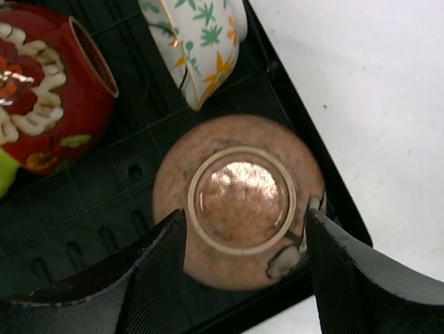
(1) Depth to the tan-brown bowl at (x=242, y=197), please. (in cm)
Solution: 23.3 cm
(2) Depth to the red flowered bowl at (x=3, y=87), please. (in cm)
Solution: 21.1 cm
(3) Depth to pixel (x=276, y=287), please. (in cm)
Solution: 30.0 cm
(4) Depth to pixel (x=282, y=35), please. (in cm)
Solution: 36.6 cm
(5) Depth to pixel (x=342, y=283), please. (in cm)
Solution: 8.9 cm
(6) Depth to the leaf-patterned bowl at (x=190, y=24), please. (in cm)
Solution: 21.8 cm
